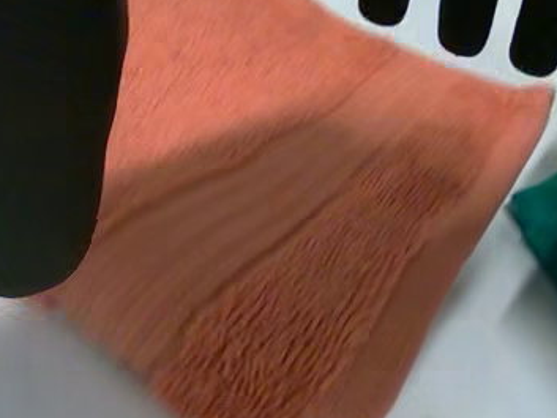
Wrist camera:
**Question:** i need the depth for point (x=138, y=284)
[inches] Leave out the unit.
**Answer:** 6.6

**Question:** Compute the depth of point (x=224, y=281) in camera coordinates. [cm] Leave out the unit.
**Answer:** 17.7

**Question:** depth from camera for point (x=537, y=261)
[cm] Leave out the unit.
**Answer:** 26.0

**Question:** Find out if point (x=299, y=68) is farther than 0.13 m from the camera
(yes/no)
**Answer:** yes

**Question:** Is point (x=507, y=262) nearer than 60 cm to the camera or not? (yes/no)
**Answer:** yes

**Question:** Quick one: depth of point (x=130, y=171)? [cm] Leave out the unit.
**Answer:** 18.8

